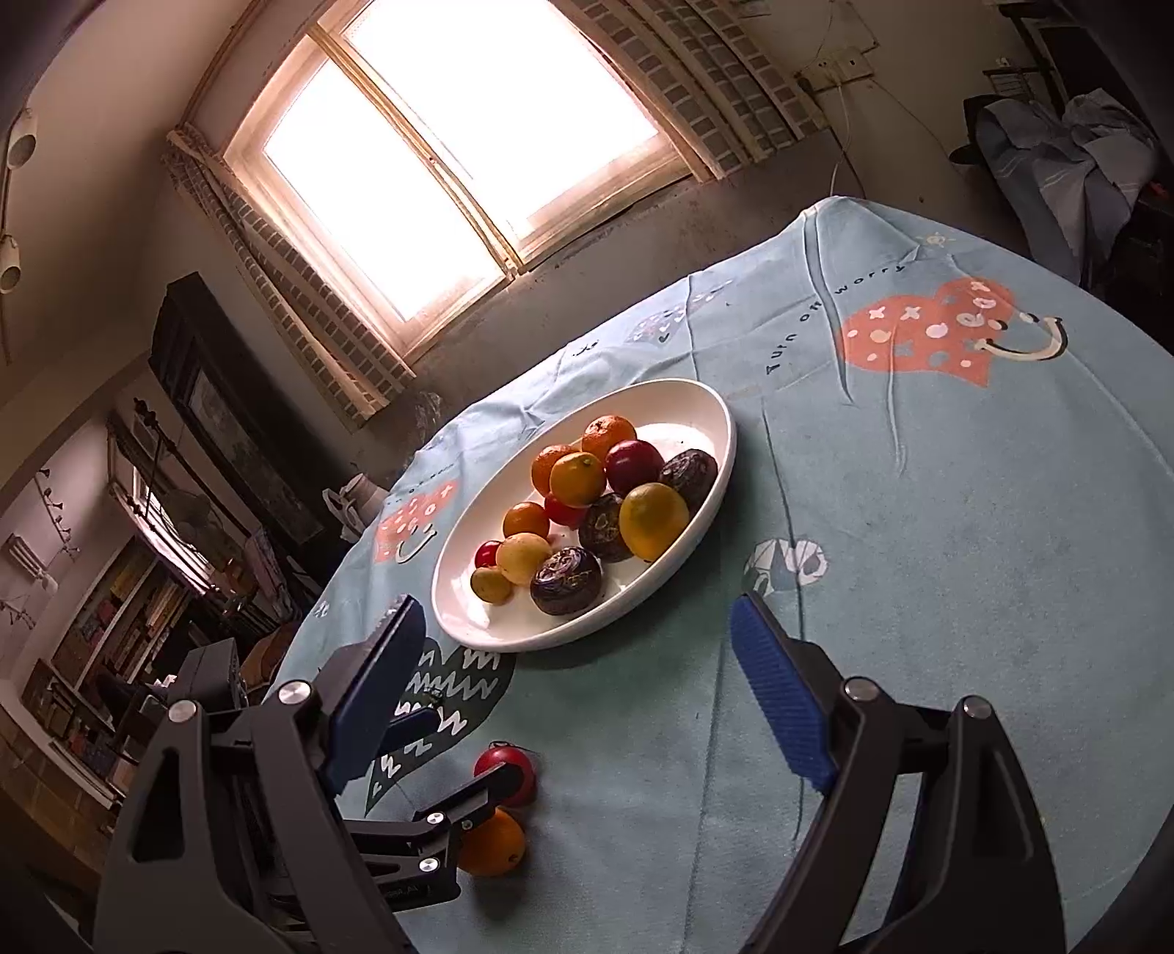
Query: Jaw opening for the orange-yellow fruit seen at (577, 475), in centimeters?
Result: 3.6 cm
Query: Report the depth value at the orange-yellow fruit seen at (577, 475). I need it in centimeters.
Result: 28.9 cm
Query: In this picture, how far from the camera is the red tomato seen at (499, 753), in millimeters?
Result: 193 mm
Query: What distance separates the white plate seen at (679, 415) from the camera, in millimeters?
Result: 345 mm
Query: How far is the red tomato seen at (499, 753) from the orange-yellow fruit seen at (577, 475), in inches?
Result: 6.8 in
